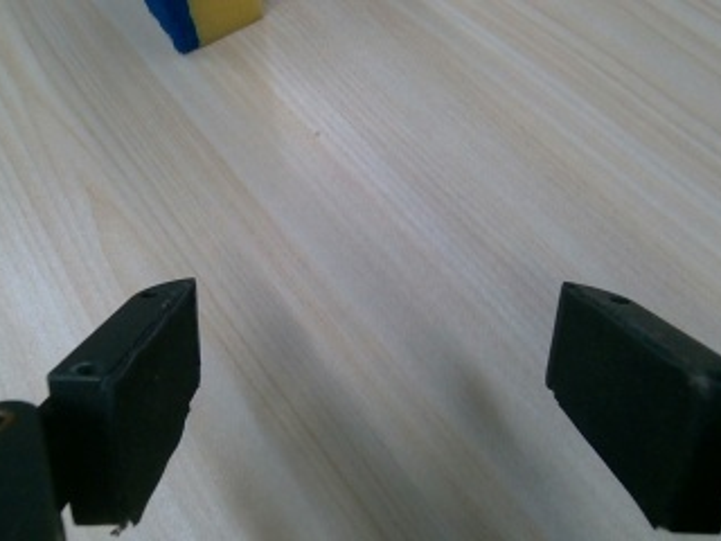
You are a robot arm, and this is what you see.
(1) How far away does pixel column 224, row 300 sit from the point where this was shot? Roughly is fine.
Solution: 14cm or so.
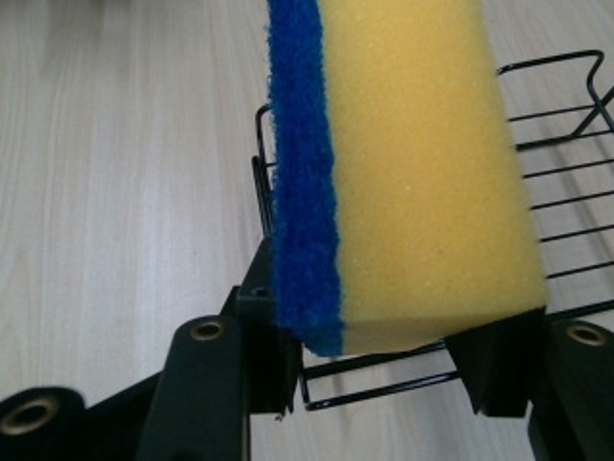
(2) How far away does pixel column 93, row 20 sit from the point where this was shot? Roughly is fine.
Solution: 33cm or so.
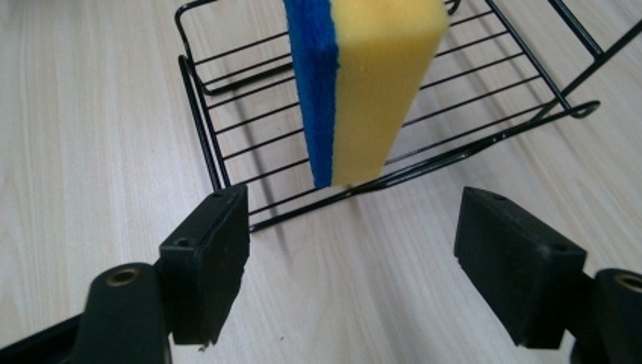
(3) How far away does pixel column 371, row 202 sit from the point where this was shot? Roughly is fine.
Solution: 21cm or so.
